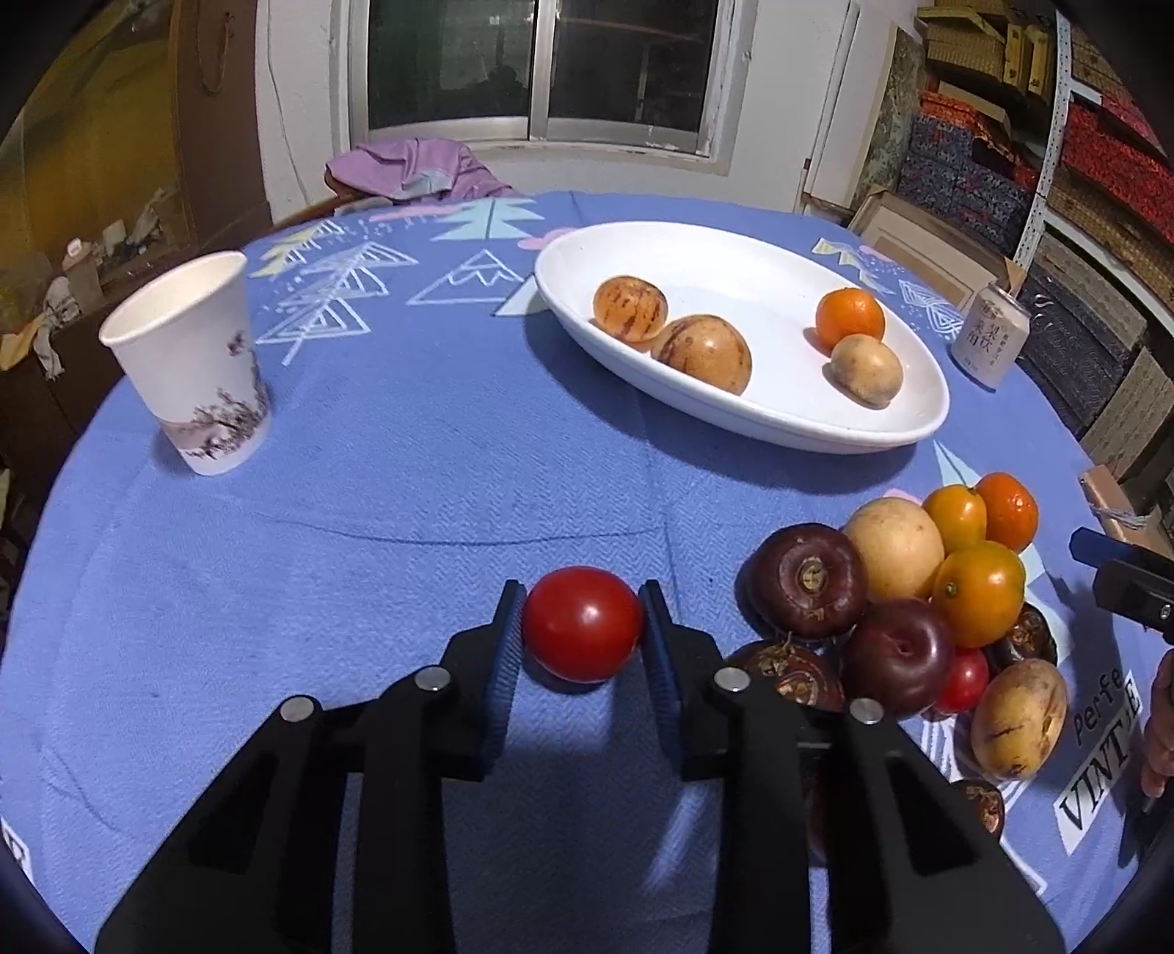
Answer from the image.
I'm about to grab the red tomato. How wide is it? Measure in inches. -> 1.1 inches.
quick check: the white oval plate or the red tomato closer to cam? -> The red tomato.
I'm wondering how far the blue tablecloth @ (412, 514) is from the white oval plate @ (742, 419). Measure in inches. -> 4.9 inches.
